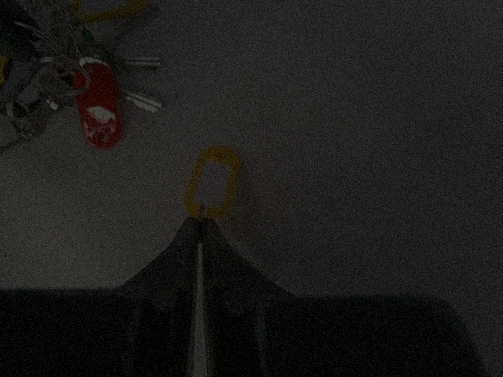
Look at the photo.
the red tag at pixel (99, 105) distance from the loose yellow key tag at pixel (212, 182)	7.4 cm
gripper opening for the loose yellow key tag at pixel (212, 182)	2.4 cm
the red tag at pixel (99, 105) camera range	18.6 cm
